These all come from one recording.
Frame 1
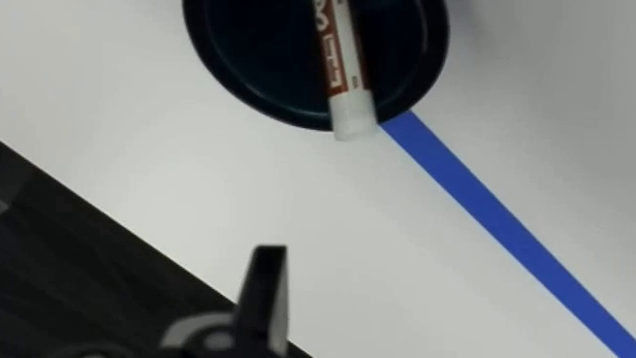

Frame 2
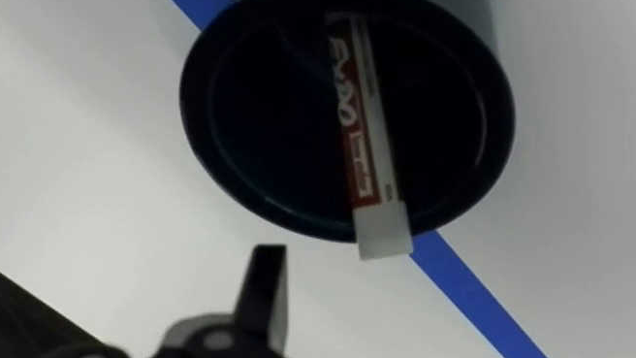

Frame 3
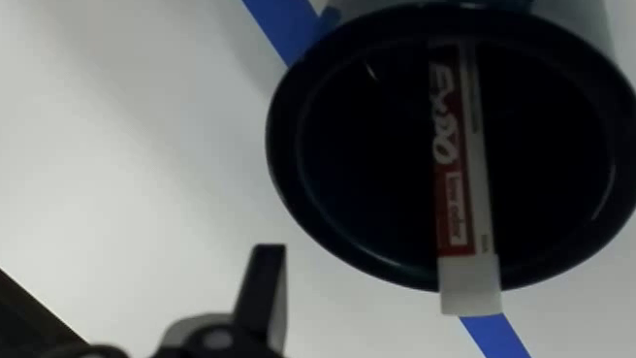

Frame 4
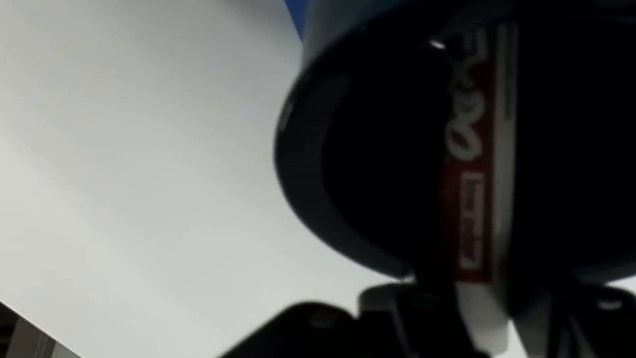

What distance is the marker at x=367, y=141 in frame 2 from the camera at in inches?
Approximately 9.3 inches

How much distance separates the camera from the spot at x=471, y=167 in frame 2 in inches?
Approximately 9.0 inches

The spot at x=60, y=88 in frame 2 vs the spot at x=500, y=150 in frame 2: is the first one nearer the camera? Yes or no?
No

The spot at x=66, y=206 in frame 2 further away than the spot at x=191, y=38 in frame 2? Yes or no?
Yes

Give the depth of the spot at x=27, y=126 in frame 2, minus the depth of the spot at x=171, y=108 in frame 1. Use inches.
-3.4 inches

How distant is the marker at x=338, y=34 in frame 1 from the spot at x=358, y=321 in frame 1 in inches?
Approximately 14.0 inches

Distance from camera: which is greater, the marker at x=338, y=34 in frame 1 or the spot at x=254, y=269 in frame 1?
The marker at x=338, y=34 in frame 1

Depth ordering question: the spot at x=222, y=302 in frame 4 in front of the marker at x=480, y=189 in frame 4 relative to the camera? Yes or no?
No

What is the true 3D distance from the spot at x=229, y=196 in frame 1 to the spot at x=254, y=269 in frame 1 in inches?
Approximately 14.5 inches

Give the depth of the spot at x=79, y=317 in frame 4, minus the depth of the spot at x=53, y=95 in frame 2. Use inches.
3.2 inches

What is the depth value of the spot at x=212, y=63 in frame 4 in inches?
Approximately 10.0 inches

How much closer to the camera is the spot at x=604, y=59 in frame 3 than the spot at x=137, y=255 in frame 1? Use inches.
80.3 inches

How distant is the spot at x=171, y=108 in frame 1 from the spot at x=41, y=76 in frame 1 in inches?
Approximately 3.3 inches

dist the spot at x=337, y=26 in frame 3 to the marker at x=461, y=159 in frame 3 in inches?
Approximately 2.4 inches

